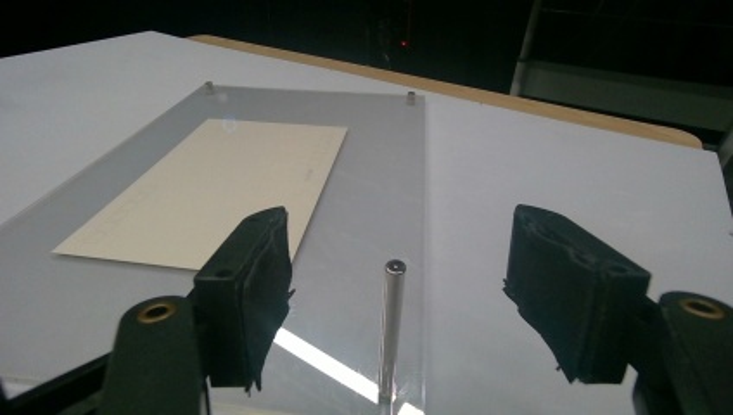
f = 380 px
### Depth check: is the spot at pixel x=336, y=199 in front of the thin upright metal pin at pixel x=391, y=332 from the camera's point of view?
No.

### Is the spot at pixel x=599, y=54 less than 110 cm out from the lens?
No.

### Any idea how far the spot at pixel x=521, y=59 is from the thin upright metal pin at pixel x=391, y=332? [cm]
About 168.1 cm.

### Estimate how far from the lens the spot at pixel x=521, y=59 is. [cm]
About 153.8 cm.

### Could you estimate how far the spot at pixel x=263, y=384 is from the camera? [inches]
About 6.0 in.

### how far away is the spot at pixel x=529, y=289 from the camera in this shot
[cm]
About 8.9 cm.

